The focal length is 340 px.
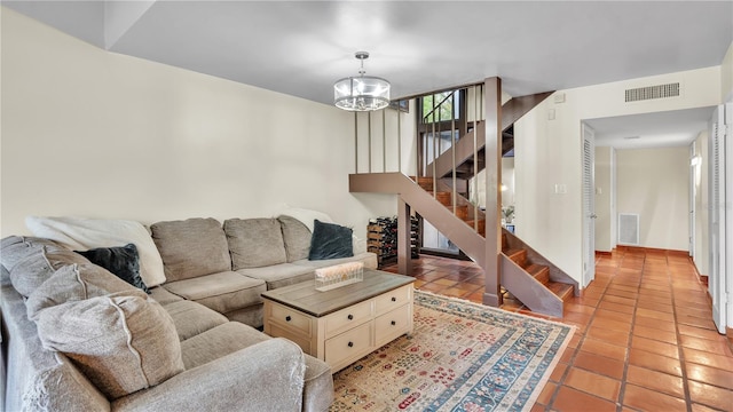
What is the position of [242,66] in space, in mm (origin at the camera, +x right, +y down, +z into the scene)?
(-1203, -1347, 3330)

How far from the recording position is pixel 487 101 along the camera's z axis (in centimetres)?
364

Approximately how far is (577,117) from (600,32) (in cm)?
155

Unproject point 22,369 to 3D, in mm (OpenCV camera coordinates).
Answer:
(-1020, 484, 1020)

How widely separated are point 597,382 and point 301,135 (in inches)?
152

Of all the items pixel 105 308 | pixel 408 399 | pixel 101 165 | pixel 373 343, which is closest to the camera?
pixel 105 308

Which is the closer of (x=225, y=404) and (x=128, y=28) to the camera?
(x=225, y=404)

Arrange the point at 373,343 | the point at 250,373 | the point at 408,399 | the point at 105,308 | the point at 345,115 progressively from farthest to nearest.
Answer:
the point at 345,115 → the point at 373,343 → the point at 408,399 → the point at 250,373 → the point at 105,308

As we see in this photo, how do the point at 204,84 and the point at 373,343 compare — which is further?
the point at 204,84

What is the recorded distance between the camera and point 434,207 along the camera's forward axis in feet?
13.8

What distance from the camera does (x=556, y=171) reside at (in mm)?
4129

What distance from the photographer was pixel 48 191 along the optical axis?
264cm

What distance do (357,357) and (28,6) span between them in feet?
11.2

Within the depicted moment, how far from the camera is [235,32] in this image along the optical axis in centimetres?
261

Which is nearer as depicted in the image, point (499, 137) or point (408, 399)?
point (408, 399)

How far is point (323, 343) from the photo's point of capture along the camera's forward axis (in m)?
2.12

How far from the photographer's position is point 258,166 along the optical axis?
4.05 m

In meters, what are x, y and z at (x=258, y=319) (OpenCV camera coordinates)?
(-0.92, 0.97, 2.93)

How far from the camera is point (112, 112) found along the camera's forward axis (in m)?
2.96

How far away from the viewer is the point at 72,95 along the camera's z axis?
108 inches

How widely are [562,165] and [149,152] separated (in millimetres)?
4425

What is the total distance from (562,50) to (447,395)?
283 cm

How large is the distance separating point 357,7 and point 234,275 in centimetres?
239
